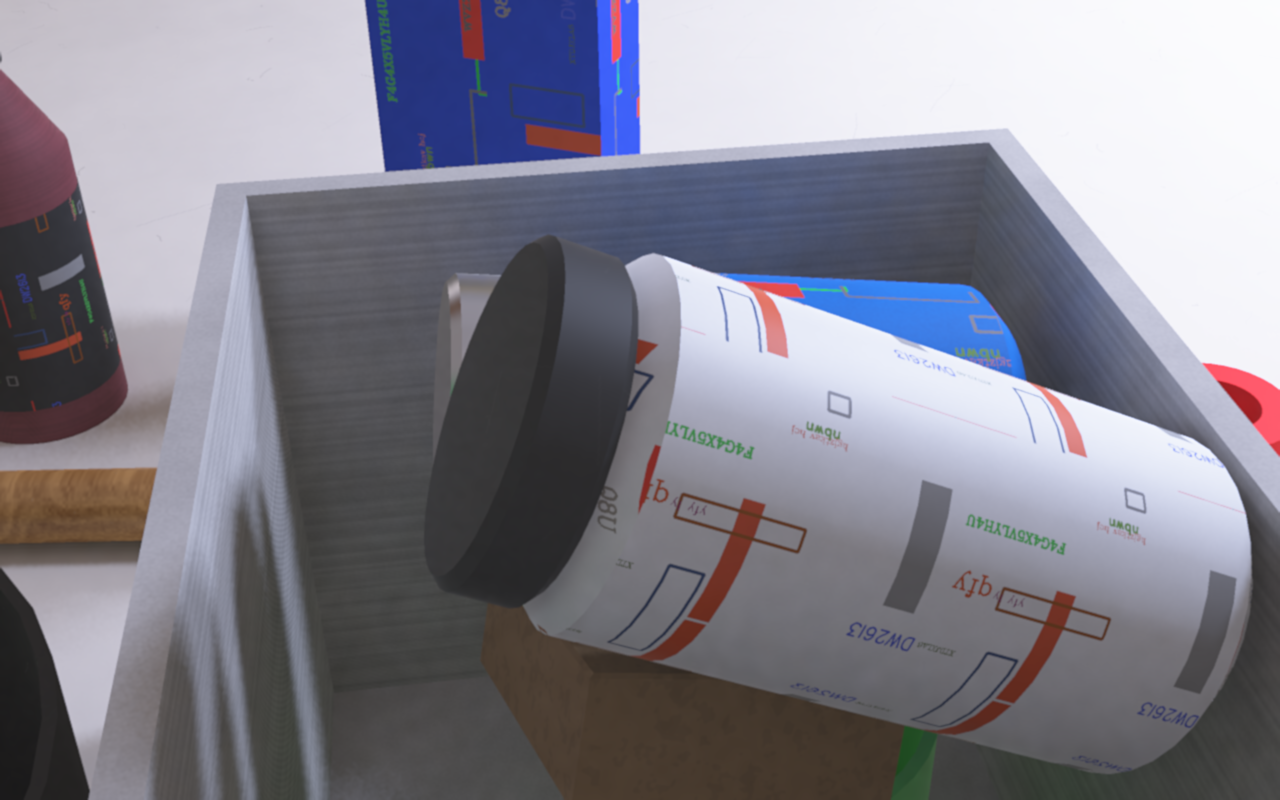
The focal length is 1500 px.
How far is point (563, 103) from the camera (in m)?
0.526
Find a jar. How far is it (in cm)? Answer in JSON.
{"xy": [833, 513], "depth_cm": 22.8}
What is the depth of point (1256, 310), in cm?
63.8
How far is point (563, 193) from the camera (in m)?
0.372
